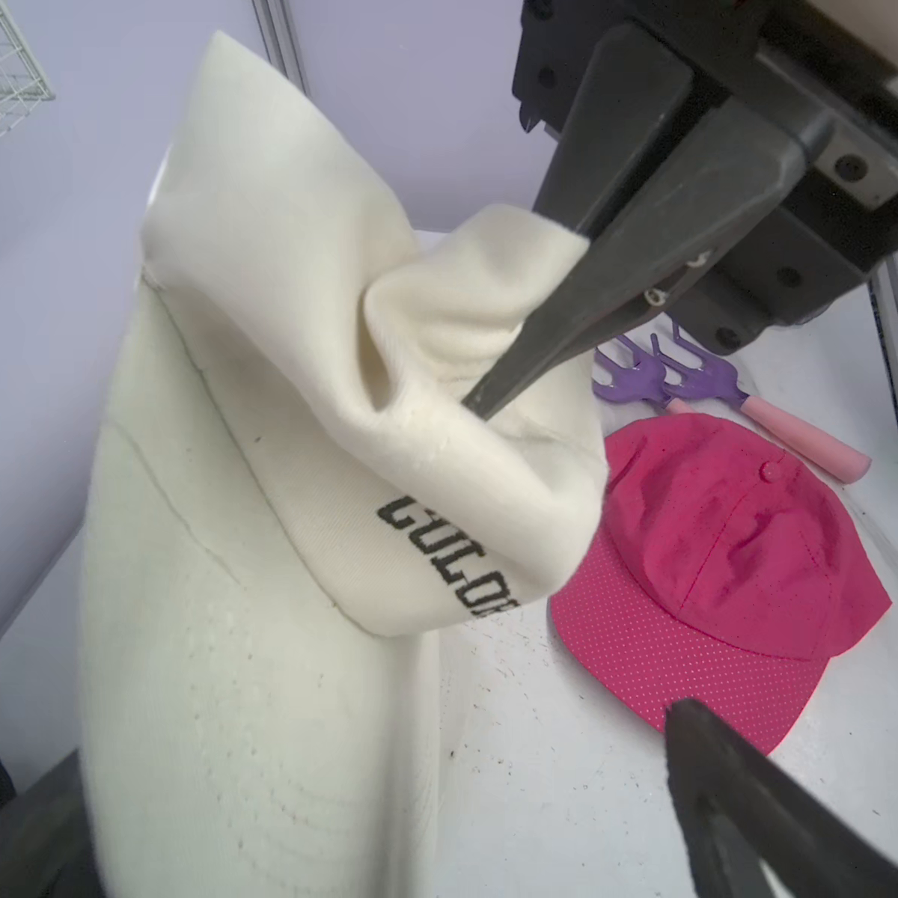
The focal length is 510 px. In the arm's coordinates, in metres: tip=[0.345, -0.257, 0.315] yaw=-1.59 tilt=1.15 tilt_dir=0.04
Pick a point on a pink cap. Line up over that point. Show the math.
Pink cap: pixel (724, 584)
Where the gripper would land: (481, 833)
Error right in the picture ≈ 0.183 m
Error up in the picture ≈ 0.130 m
Picture right, in the arm's axes = (cos(yaw), sin(yaw)) = (cos(-1.59), sin(-1.59)) = (-0.019, -1.000)
Picture up, in the arm's axes = (-sin(yaw), cos(yaw)) = (1.000, -0.019)
Move = error right × picture right + error up × picture up = 0.183 × (-0.019, -1.000) + 0.130 × (1.000, -0.019) = (0.127, -0.185) m
Goal = tip + move = (0.345, -0.257) + (0.127, -0.185) = (0.472, -0.442) m
Distance to move = √(0.127² + (-0.185)²) = 0.224 m
Lined up before the move (within 0.02 m)? 0.224 ≥ 0.02, so no
